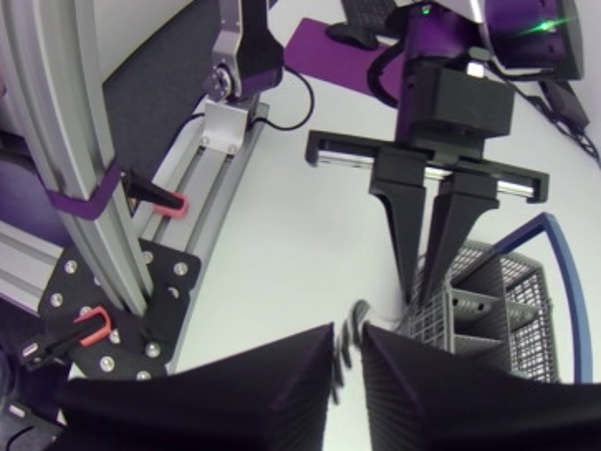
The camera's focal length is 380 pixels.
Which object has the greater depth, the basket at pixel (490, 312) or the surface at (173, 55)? the surface at (173, 55)
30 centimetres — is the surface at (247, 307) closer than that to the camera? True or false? false
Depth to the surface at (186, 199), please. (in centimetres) 42.1 centimetres
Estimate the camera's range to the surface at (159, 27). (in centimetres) 178.6 centimetres
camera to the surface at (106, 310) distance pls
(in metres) 0.330 metres
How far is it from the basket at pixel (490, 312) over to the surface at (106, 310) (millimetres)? 403 millimetres
